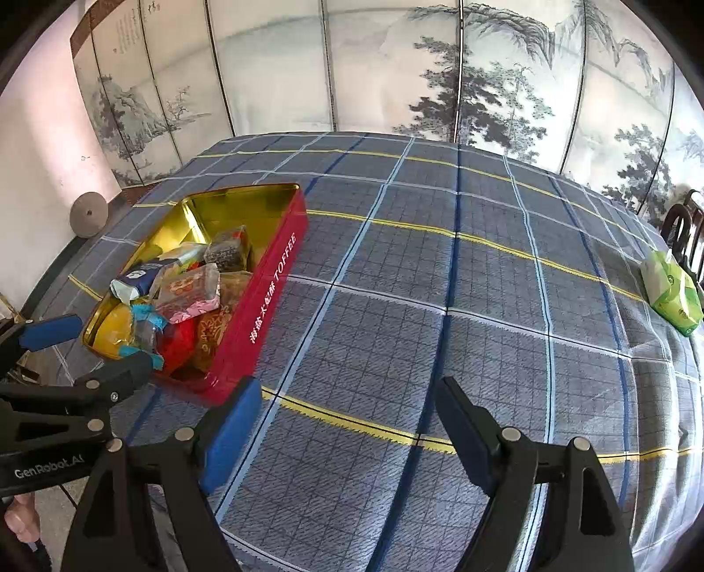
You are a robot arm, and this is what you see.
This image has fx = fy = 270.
Query: How far is the spot at pixel (570, 210) from me, looking through this camera? Use cm. No need to be exact.
Result: The depth is 32 centimetres.
Query: What is the distance between the camera and the spot at pixel (541, 188)? Use cm. No need to be exact.
Result: Maybe 37 centimetres.
Query: Find the distance between the spot at pixel (374, 112) and the spot at pixel (541, 188). Use cm. No need to be exact.
Result: They're about 76 centimetres apart.
Query: What's the camera depth reading for the spot at pixel (287, 203)? Use cm. No need to be exact.
Result: 29 centimetres from the camera.
Query: Tell me if the spot at pixel (489, 155) is farther away than the spot at pixel (161, 109). Return a boolean.
Result: false
Query: Estimate how far from the lens the spot at pixel (374, 112) is. Use cm. No need to be exact.
Result: I'd say 85 centimetres.
